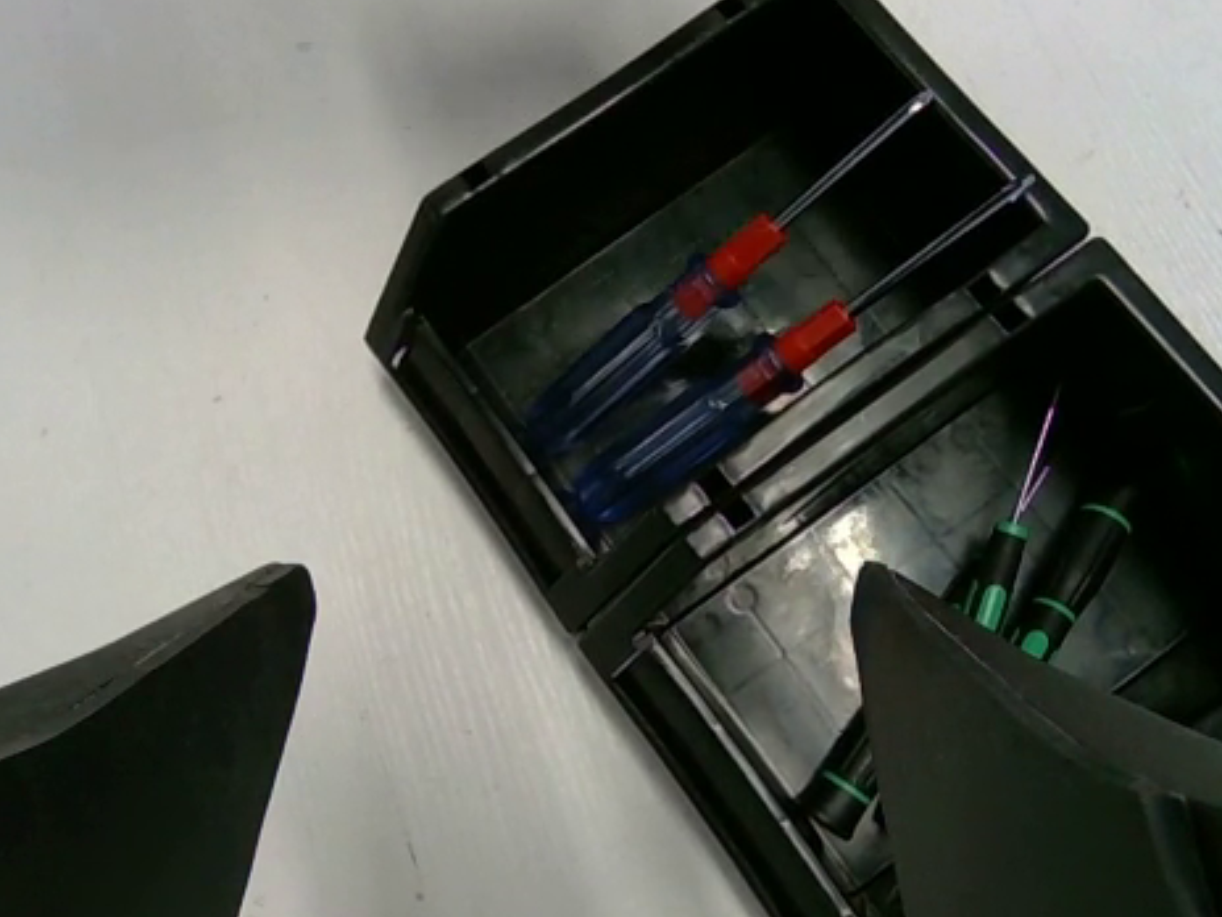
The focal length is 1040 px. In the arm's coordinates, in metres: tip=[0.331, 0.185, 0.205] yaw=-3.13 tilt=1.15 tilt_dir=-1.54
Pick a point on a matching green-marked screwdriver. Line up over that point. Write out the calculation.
Matching green-marked screwdriver: at (1086, 549)
Where the gripper would land: (632, 675)
Gap right in the picture ~ 0.136 m
Gap up in the picture ~ 0.038 m
Picture right, in the arm's axes = (cos(yaw), sin(yaw)) = (cos(-3.13), sin(-3.13)) = (-1.000, -0.012)
Picture up, in the arm's axes = (-sin(yaw), cos(yaw)) = (0.012, -1.000)
Move = gap right * picture right + gap up * picture up = 0.136 * (-1.000, -0.012) + 0.038 * (0.012, -1.000) = (-0.136, -0.040) m
New position = tip + move = (0.331, 0.185) + (-0.136, -0.040) = (0.195, 0.145) m
Distance to move = sqrt((-0.136)**2 + (-0.040)**2) = 0.142 m
Lined up before the move (within 0.02 m)? 0.142 >= 0.02, so no
